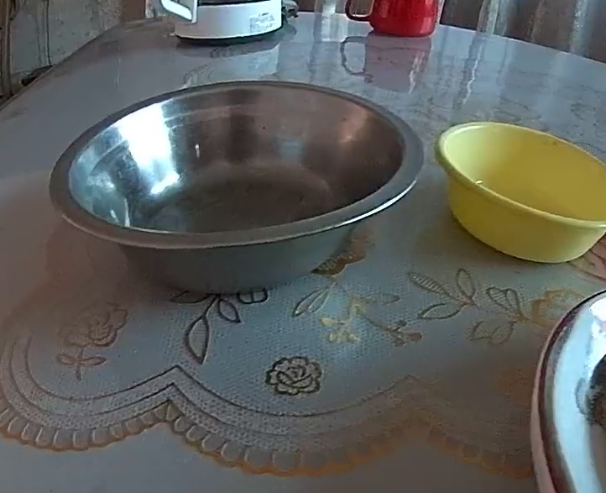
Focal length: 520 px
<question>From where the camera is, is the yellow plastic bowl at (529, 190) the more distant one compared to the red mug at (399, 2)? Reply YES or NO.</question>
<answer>NO.</answer>
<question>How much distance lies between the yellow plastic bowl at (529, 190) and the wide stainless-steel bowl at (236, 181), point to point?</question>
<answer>17.9 cm.</answer>
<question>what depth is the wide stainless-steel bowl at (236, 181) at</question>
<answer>29.1 cm.</answer>
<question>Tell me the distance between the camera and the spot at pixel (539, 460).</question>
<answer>13.0 cm.</answer>
